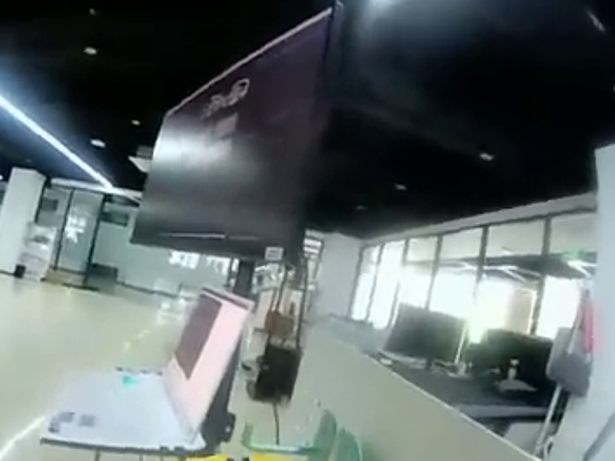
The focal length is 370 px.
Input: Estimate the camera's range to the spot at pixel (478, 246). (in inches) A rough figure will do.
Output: 171
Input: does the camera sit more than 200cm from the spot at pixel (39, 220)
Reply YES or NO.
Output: YES
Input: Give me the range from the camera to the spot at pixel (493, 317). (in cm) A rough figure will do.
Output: 383
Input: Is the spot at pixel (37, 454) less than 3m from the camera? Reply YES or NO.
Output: YES
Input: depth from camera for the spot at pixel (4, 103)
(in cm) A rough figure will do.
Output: 310
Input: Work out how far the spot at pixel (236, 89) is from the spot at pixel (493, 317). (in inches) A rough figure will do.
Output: 163
